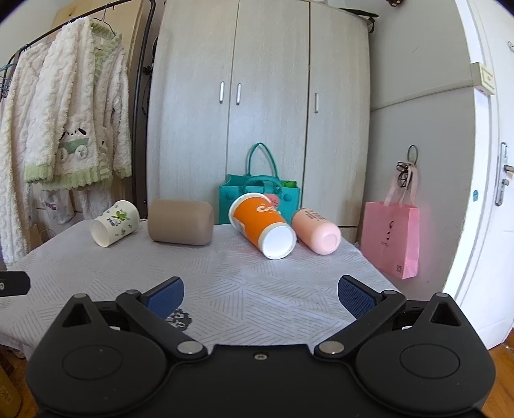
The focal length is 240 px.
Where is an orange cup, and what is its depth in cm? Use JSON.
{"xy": [252, 213], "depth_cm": 40.3}
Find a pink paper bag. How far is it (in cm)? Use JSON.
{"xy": [389, 243], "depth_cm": 82.2}
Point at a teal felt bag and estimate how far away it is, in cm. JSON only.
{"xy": [282, 187], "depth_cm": 84.0}
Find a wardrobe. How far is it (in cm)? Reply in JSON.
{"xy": [275, 73], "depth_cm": 89.9}
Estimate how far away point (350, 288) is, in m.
0.11
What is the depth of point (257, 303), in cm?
25.9
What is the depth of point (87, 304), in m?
0.07
